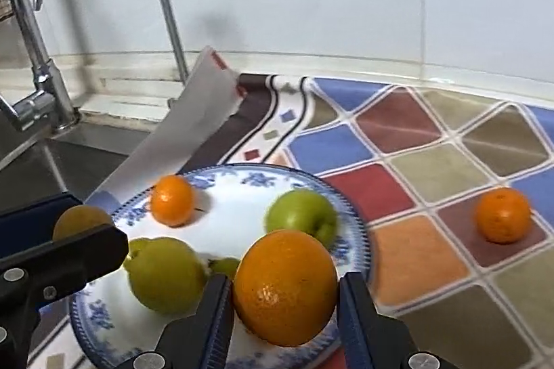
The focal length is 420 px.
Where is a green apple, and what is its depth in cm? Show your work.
Position in the image: (307, 212)
Opposite edges: (271, 206), (336, 223)
Apparent size = sqrt((336 - 271)^2 + (223 - 206)^2) = 67 px
Actual size ≈ 4.4 cm
Distance = focal length * actual size / apparent size = 420 * 4.4 / 67 = 27.6 cm
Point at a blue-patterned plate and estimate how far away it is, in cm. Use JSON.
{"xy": [115, 328], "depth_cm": 24.7}
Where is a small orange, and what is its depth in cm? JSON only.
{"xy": [502, 212], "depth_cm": 25.8}
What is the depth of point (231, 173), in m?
0.366
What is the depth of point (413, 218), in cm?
30.7
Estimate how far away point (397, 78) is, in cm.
40.4
